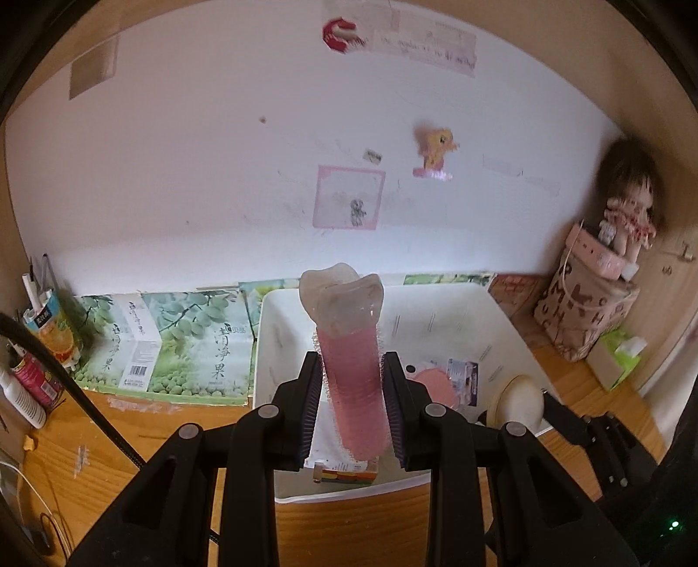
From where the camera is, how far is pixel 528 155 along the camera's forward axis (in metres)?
0.265

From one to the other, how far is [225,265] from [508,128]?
383mm

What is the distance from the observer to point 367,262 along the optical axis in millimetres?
328

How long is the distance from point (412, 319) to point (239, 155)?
1.038ft

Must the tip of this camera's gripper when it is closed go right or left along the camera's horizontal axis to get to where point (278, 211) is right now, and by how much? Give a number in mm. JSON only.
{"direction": "left", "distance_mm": 75}

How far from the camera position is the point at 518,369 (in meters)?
0.282

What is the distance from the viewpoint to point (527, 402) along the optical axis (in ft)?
0.432

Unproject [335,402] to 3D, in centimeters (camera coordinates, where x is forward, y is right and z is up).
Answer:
(11.5, -0.7, -5.0)

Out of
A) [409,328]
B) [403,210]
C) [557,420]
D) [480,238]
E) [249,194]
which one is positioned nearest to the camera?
[557,420]

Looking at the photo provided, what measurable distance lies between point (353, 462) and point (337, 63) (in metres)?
0.344

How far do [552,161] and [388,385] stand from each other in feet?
1.312

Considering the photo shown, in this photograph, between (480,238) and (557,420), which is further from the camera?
(480,238)

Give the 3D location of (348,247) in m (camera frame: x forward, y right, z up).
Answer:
(0.312, -0.001, 0.051)

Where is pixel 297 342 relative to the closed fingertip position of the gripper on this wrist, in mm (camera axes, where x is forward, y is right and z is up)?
(239, -74, -36)

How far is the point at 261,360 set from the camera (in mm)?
255

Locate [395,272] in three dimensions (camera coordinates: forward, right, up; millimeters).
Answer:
(344, 60, 25)

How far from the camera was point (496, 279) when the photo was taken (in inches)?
15.13

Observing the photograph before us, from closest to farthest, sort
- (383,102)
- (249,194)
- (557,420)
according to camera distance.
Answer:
1. (557,420)
2. (383,102)
3. (249,194)

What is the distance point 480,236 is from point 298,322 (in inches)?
10.91

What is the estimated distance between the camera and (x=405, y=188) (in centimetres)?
27.8

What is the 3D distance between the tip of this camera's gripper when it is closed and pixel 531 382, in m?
0.122

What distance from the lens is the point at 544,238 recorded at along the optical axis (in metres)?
0.356

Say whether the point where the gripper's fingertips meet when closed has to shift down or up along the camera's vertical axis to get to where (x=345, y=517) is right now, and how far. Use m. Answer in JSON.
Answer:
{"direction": "down", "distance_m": 0.186}

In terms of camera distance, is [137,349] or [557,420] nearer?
[557,420]

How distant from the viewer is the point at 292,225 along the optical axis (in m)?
0.282

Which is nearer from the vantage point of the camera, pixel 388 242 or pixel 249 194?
pixel 249 194

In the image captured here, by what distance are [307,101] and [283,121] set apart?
0.100 feet
